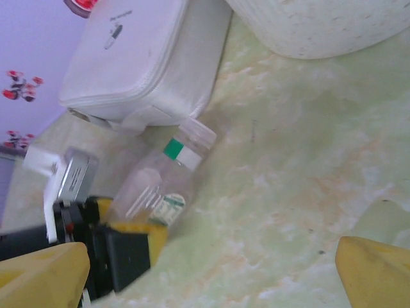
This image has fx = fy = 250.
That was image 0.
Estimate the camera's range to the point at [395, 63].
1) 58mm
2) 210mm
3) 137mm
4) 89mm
2
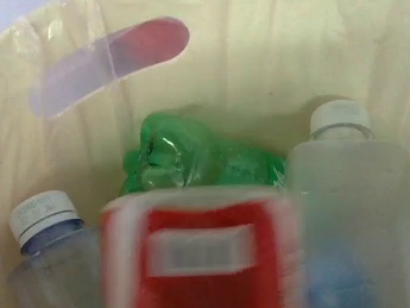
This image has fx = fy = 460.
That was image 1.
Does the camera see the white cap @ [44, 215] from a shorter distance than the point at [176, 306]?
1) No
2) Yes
1
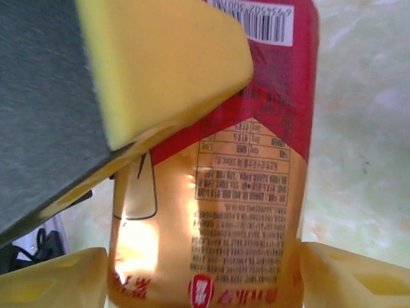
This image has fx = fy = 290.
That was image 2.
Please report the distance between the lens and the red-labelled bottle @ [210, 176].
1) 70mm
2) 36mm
1
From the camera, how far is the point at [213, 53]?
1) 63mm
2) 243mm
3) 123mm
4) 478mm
1
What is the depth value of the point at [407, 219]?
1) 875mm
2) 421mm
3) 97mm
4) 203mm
4
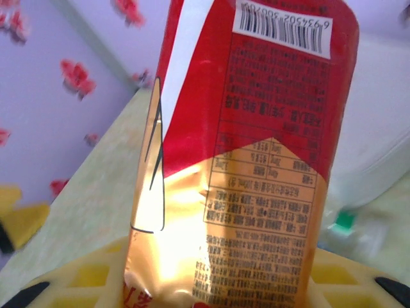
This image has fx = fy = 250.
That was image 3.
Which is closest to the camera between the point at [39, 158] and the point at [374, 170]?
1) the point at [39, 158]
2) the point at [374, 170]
2
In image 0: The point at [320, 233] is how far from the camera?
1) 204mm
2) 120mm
1
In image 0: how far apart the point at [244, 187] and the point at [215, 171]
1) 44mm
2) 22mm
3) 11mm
1
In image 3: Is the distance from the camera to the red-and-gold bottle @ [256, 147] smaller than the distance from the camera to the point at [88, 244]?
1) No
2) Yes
2
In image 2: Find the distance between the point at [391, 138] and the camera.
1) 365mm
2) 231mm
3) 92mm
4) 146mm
2
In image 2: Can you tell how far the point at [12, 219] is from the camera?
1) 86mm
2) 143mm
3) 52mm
3
